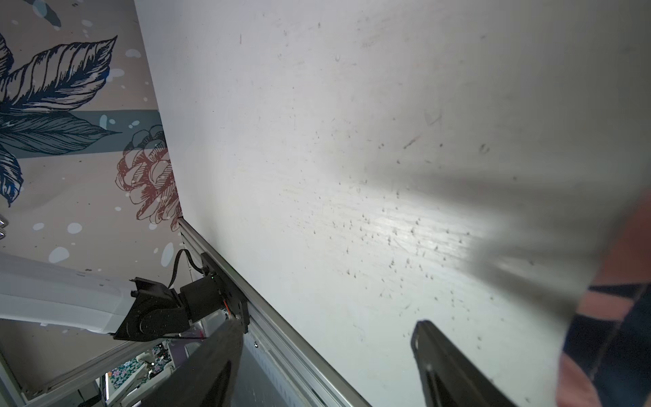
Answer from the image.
Does the spot at (x=446, y=176) sit beyond the 8 inches mark from the camera? Return a boolean. Answer: False
Does the spot at (x=255, y=68) sit beyond the 4 inches mark from the camera? Return a boolean. Answer: True
Does the spot at (x=124, y=151) sit beyond the 40 inches mark from the camera? Return a boolean. Answer: False
Does the spot at (x=132, y=350) sit beyond the 10 inches mark from the camera? Return a boolean. Answer: True
Does the spot at (x=83, y=193) sit beyond the 8 inches mark from the camera? Return a boolean. Answer: True
Does the spot at (x=317, y=362) sit beyond the 7 inches mark from the camera? Return a boolean. Answer: True
Let me know the depth of the spot at (x=494, y=72). Use a full sentence. Answer: The spot at (x=494, y=72) sits 3.5 inches from the camera.
Find the distance between the spot at (x=132, y=350) and the spot at (x=446, y=176). Use a full sentence. Answer: From the spot at (x=132, y=350) to the spot at (x=446, y=176) it is 32.9 inches.
